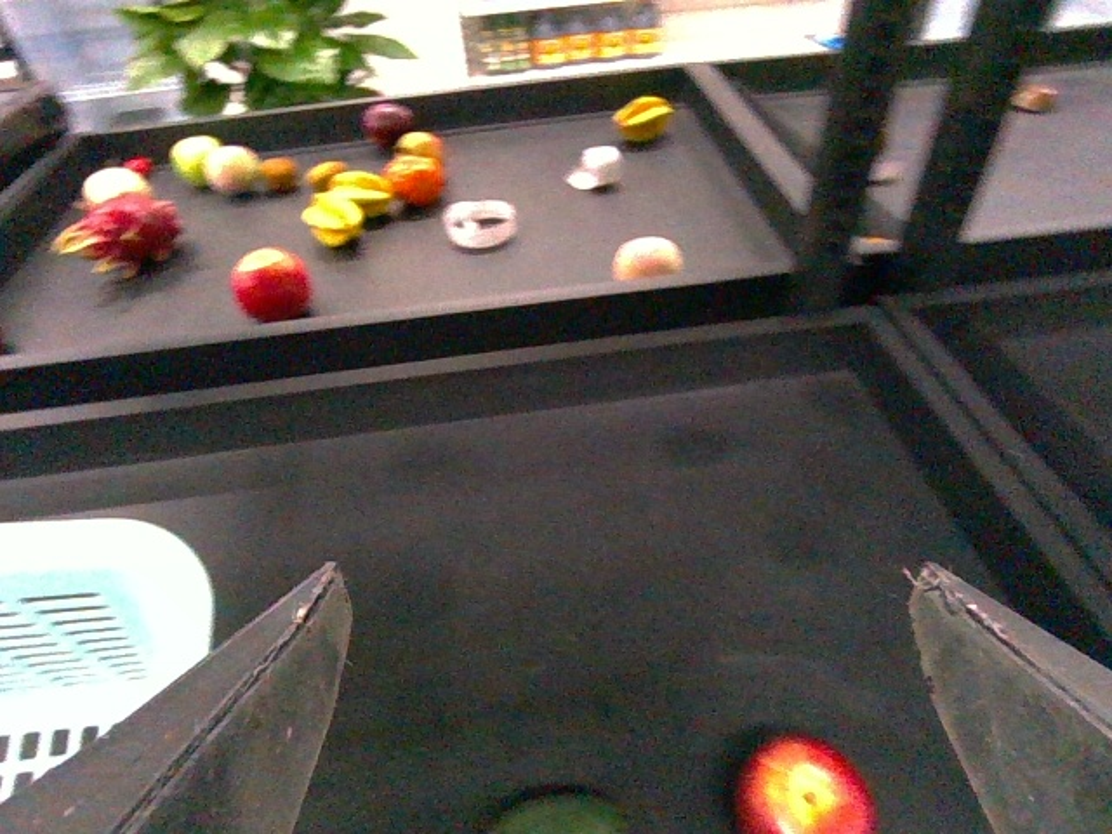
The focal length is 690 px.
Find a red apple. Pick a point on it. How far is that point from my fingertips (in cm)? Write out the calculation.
Where the fingertips would meet: pixel (611, 580), depth: about 10.0 cm
Red apple: pixel (801, 791), depth: about 39.8 cm
Ahead = object depth - fingertip depth = 39.8 - 10.0 = 29.8 cm
Right of the fingertips: about 13.4 cm
Down from the fingertips: about 19.0 cm
Total distance = sqrt(ahead^2 + right^2 + down^2) = sqrt(29.8^2 + 13.4^2 + 19.0^2) = 37.8 cm
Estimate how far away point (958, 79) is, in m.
0.62
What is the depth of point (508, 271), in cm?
93.4
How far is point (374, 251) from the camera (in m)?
1.00
